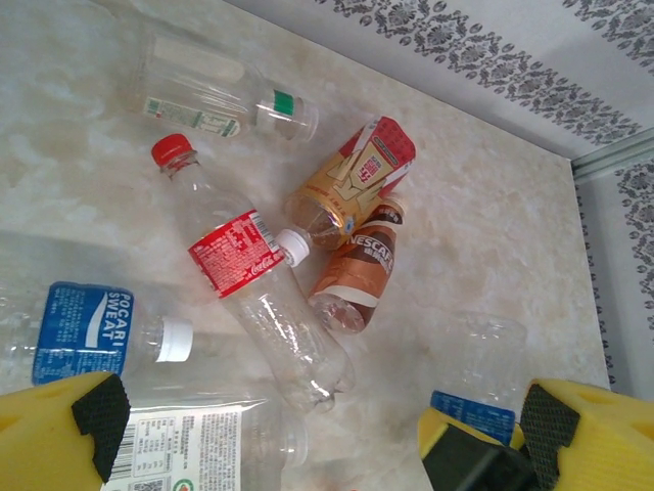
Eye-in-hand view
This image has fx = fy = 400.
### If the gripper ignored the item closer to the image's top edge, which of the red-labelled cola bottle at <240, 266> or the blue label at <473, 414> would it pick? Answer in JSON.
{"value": "the blue label"}

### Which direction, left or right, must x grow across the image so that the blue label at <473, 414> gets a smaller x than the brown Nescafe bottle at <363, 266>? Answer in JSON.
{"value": "left"}

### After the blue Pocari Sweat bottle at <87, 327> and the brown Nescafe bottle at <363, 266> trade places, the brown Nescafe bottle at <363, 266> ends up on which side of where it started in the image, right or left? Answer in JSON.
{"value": "left"}

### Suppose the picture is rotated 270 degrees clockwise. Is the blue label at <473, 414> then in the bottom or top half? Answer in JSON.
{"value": "top"}

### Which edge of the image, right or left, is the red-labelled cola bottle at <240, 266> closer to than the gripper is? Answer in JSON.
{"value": "left"}

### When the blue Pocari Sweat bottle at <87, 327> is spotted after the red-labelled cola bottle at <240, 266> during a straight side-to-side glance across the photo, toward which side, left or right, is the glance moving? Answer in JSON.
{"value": "left"}

